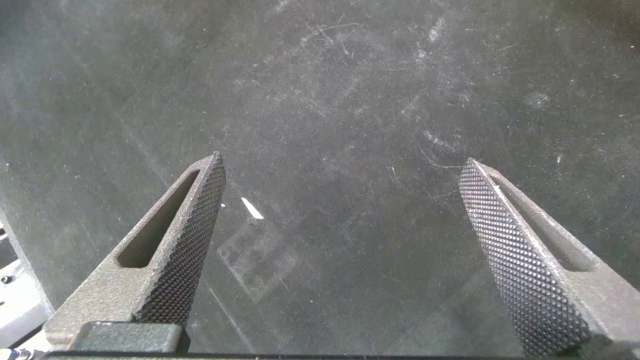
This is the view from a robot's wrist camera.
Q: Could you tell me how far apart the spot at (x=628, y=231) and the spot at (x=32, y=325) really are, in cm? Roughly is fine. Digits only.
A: 50
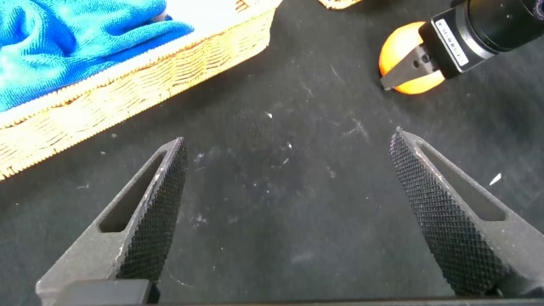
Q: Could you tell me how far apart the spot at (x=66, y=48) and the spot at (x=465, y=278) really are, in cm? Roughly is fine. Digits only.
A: 24
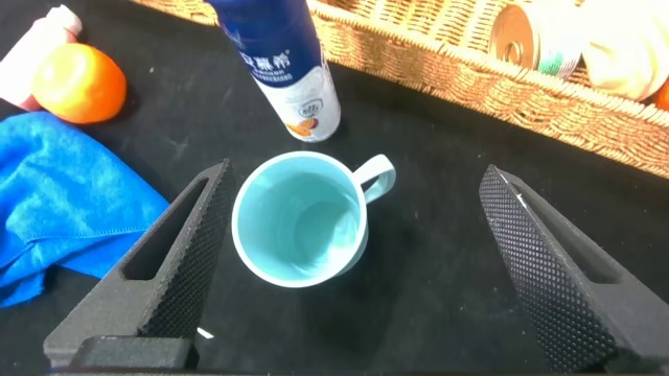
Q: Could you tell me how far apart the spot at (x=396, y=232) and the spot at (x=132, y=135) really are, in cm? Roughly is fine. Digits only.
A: 27
